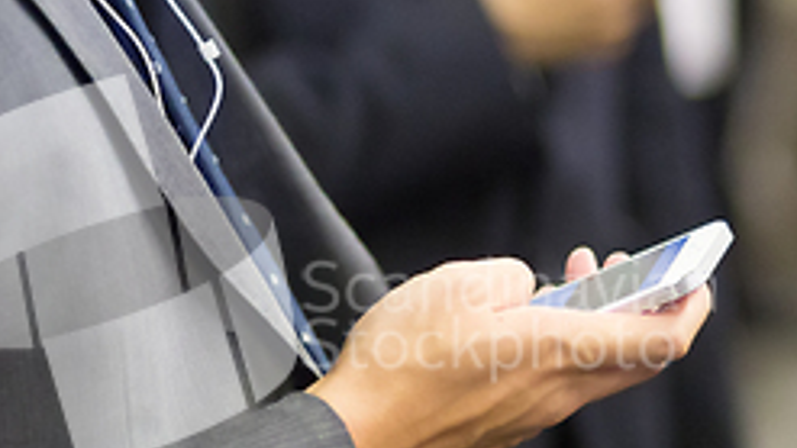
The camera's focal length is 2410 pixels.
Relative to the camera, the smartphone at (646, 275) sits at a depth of 115.0 cm.
